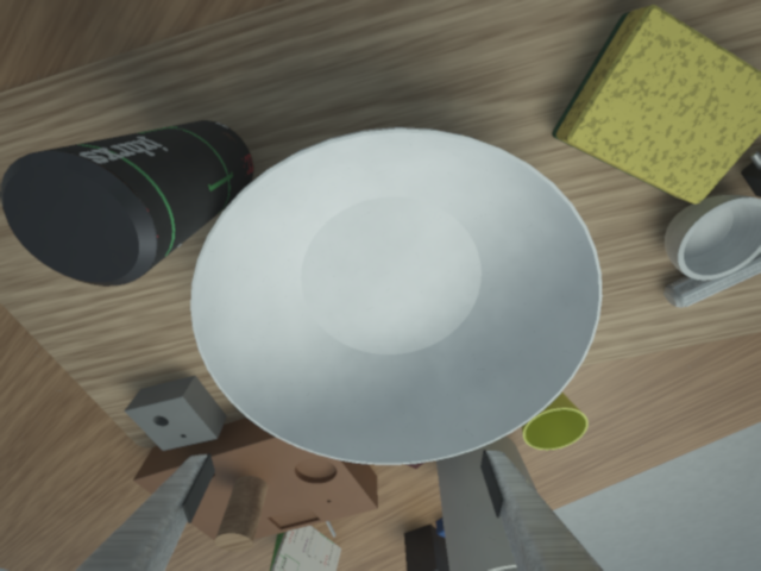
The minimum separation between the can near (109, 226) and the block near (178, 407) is 19 cm.
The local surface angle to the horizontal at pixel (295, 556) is 75 deg.
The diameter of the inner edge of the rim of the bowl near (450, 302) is 26 cm.
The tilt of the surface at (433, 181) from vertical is 53 deg.
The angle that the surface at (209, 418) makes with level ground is 89 deg.
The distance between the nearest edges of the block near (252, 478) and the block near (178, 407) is 1 cm.
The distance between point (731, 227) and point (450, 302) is 22 cm.
